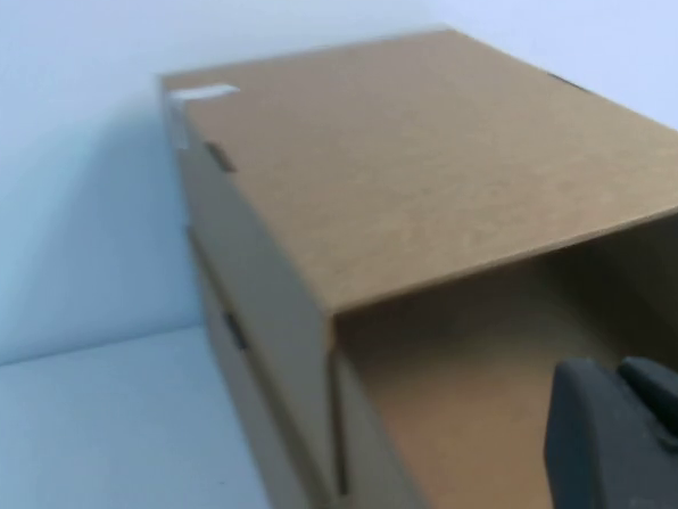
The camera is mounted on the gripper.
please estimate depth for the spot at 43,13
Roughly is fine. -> approximately 54 cm
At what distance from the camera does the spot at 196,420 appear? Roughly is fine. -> approximately 64 cm
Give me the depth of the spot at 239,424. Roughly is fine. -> approximately 63 cm
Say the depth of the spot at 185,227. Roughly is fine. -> approximately 65 cm
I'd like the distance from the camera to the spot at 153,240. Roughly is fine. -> approximately 68 cm
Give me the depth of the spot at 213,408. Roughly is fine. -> approximately 65 cm
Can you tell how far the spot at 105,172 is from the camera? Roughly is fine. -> approximately 63 cm
